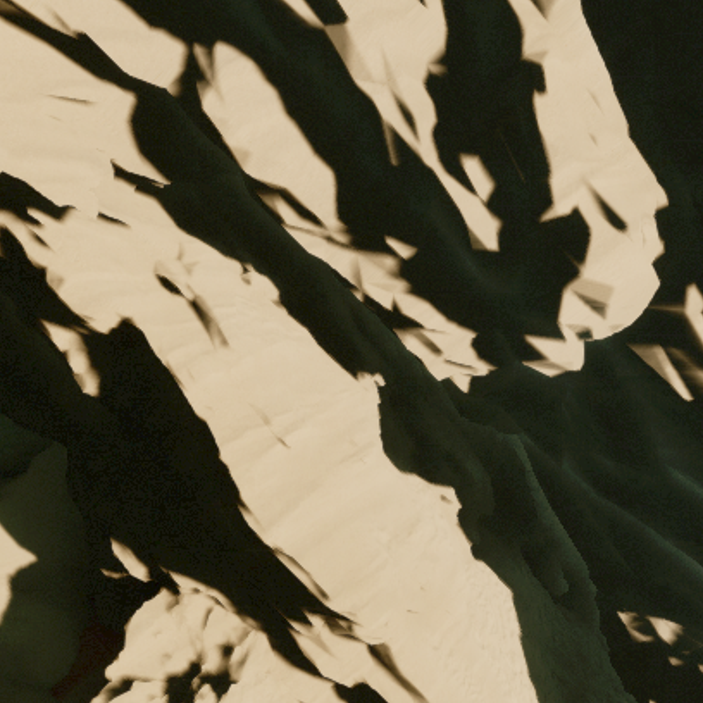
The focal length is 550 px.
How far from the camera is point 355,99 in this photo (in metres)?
10.2

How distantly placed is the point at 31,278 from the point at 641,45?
1292cm

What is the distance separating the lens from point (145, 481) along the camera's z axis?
13.7 m

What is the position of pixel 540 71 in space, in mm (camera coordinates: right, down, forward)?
(3106, -4459, 9269)

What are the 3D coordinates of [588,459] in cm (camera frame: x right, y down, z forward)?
(779, 354, 1693)

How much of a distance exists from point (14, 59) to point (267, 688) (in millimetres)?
12689

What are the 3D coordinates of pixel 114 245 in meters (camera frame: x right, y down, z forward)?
(-4.39, -1.89, 11.56)

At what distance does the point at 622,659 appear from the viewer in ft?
52.4

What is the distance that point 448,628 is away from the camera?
1400cm

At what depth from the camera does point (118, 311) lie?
11.1 meters

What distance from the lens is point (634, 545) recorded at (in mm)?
17886

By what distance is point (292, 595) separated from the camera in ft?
40.4

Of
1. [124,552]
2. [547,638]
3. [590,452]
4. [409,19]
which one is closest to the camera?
[409,19]

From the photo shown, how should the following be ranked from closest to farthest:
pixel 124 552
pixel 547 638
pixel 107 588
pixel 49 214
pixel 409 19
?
pixel 409 19 < pixel 49 214 < pixel 124 552 < pixel 107 588 < pixel 547 638

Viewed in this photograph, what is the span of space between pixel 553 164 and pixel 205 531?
36.8 feet

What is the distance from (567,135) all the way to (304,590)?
34.5ft

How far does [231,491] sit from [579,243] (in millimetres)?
8400

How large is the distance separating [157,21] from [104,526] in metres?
10.9

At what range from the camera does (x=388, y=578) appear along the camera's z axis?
12.2 metres

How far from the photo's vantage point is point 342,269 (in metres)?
12.4

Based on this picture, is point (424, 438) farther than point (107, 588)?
Yes

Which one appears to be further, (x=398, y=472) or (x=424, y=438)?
(x=424, y=438)

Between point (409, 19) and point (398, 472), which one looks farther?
point (398, 472)
